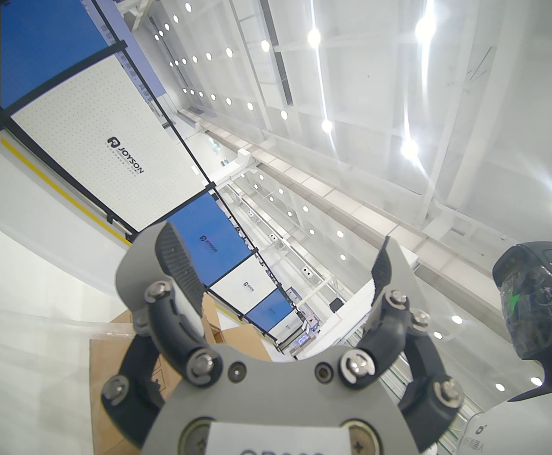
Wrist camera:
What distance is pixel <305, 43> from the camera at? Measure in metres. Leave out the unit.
4.47
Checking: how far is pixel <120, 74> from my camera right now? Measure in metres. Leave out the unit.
1.61
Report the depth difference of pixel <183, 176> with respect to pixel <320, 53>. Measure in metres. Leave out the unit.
-2.04
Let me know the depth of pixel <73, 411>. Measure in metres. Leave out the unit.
0.29
